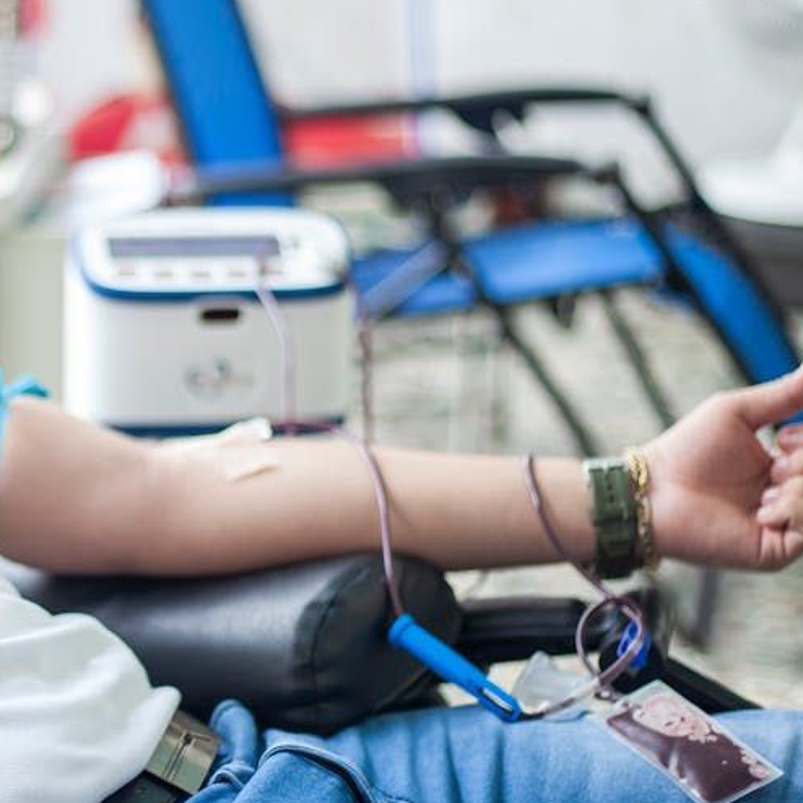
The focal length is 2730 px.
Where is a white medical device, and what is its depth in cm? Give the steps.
Pixel: (207, 319)
Endpoints: (65, 334), (348, 306)
Size in pixels = sqrt((348 - 65)^2 + (334 - 306)^2) = 284 px
Physical size: about 19.7 cm
Distance = focal length * physical size / size in pixels = 2730 * 19.7 / 284 = 189.4 cm
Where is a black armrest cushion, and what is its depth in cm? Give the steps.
Pixel: (270, 634)
Endpoints: (25, 595), (454, 638)
Size in pixels = sqrt((454 - 25)^2 + (638 - 595)^2) = 431 px
Physical size: about 22.8 cm
Distance = focal length * physical size / size in pixels = 2730 * 22.8 / 431 = 144.4 cm
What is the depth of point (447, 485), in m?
1.520
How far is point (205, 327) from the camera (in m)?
1.876
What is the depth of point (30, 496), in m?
1.510
